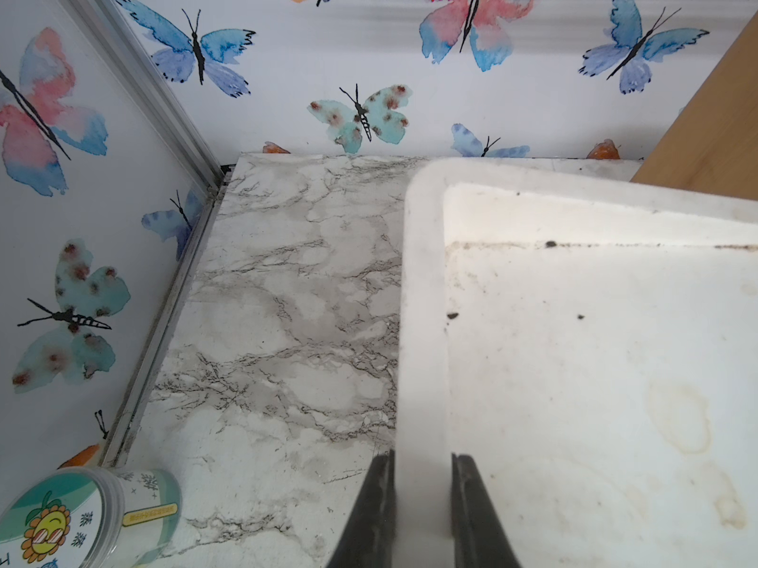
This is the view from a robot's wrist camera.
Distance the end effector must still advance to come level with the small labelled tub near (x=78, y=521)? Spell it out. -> Seventy-two millimetres
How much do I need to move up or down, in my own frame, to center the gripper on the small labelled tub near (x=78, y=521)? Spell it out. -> Down one hundred sixty millimetres
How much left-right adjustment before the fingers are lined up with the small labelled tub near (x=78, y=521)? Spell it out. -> Left two hundred forty-eight millimetres
